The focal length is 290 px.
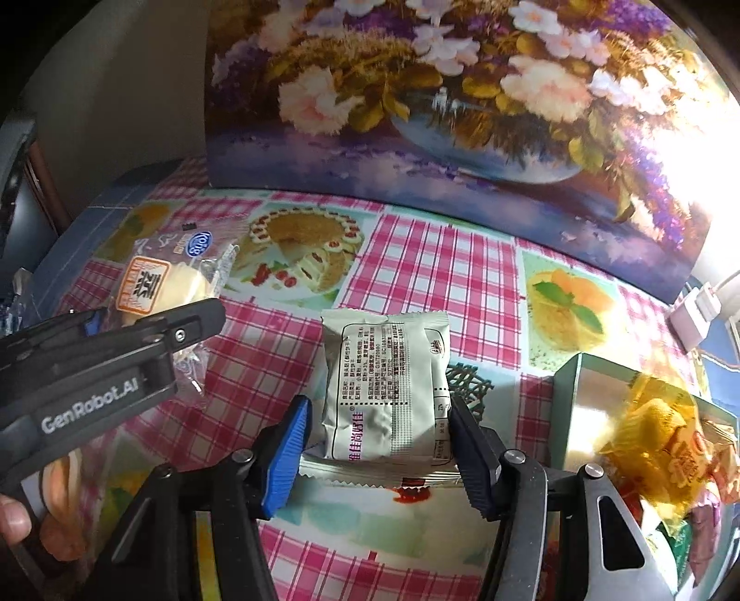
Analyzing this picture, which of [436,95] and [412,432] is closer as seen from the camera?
[412,432]

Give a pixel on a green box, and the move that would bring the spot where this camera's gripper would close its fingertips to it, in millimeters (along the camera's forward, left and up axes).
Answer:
(583,407), offset (13, -134, -17)

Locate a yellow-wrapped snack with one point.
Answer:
(657, 439)

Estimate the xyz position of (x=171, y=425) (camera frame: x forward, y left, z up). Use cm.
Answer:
(13.7, 12.7, -6.3)

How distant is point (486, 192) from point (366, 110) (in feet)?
0.42

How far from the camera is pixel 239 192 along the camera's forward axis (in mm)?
272

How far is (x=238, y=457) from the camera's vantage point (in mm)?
74

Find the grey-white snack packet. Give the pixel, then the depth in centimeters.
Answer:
[386,389], 11.2 centimeters

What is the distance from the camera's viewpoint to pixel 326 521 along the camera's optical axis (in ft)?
0.38

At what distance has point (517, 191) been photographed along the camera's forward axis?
20.5cm

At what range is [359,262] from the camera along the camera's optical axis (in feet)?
0.68

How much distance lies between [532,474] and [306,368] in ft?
0.43

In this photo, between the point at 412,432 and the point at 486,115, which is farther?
the point at 486,115

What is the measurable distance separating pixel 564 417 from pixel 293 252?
0.22 meters

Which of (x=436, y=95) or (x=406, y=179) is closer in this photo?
(x=436, y=95)

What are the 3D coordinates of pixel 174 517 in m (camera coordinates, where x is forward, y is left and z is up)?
(0.047, 0.051, -0.049)

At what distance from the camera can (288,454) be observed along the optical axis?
0.09m

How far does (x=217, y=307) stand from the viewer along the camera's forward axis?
0.12m

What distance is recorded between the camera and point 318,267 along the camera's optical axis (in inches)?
8.04

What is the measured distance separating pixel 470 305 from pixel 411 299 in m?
0.04
